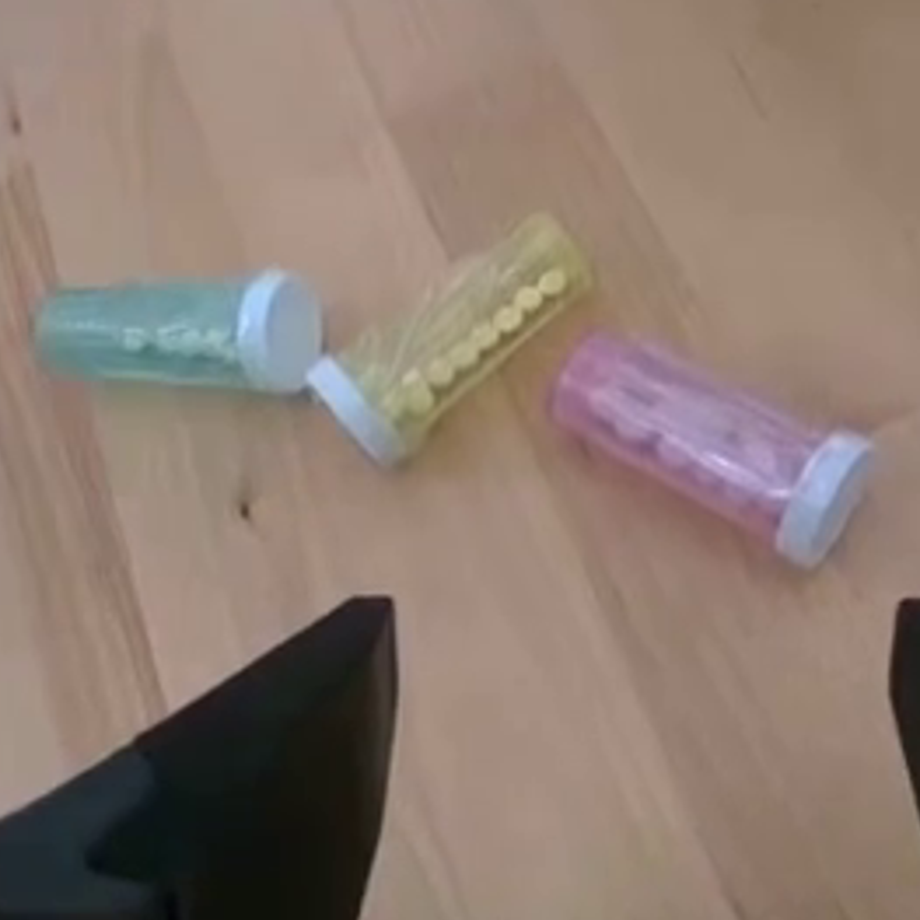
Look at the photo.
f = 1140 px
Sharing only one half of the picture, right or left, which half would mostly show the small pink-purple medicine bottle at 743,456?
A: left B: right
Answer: B
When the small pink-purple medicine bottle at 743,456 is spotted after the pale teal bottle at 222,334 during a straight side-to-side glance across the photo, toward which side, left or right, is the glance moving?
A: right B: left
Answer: A
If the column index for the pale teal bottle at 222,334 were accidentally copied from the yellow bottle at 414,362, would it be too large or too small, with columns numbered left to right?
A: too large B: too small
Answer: A
